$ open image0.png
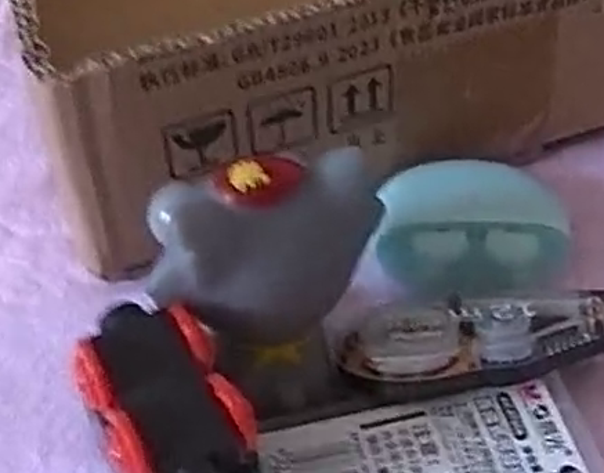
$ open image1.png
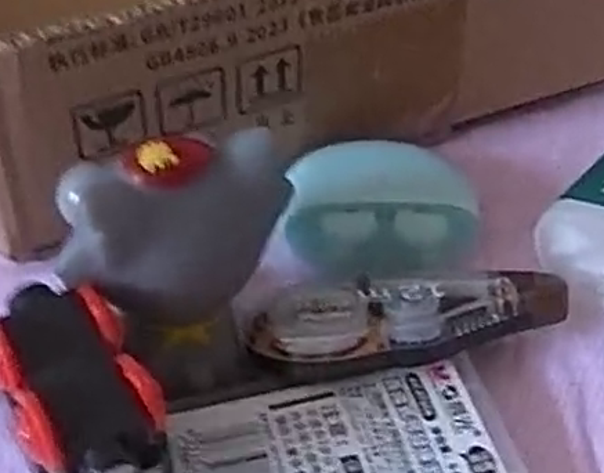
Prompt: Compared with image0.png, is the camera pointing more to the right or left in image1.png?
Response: right

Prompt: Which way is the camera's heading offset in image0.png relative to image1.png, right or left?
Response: left

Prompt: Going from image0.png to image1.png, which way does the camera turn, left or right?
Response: right

